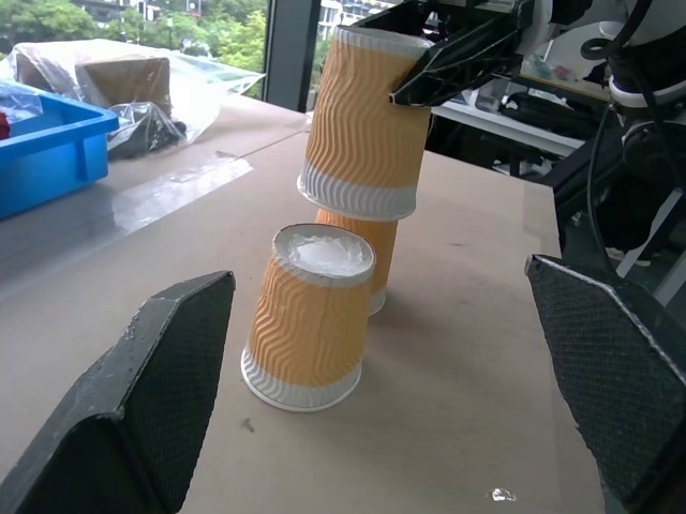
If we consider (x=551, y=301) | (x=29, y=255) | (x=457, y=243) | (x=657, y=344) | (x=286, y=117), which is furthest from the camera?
(x=286, y=117)

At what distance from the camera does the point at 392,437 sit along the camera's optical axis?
0.717 feet

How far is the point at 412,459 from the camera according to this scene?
20.9cm

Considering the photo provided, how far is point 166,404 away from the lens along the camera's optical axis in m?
0.065

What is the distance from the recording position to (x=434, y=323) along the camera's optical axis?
306 millimetres

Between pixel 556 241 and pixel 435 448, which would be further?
pixel 556 241

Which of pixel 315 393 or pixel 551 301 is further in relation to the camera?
pixel 315 393

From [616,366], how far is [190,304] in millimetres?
72

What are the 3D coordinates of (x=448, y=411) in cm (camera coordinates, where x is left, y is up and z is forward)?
(-5.9, -8.8, 24.0)

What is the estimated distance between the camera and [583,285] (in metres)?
0.077

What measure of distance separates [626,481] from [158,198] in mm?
406

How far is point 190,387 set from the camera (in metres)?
0.072

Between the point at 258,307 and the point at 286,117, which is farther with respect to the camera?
the point at 286,117

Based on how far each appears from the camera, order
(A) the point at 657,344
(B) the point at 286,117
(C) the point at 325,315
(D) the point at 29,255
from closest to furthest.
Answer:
(A) the point at 657,344 → (C) the point at 325,315 → (D) the point at 29,255 → (B) the point at 286,117

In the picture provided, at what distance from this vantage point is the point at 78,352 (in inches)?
8.93

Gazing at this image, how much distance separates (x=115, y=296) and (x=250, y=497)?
0.164 m

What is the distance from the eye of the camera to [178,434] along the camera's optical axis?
68 mm

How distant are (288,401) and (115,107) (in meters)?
0.367

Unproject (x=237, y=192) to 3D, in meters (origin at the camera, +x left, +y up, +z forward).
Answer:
(0.110, 0.068, 0.432)

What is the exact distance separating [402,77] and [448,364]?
17.6cm

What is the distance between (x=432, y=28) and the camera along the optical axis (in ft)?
0.891

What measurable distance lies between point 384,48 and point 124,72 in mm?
403

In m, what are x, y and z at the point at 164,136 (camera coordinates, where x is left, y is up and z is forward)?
(0.209, 0.142, 0.487)
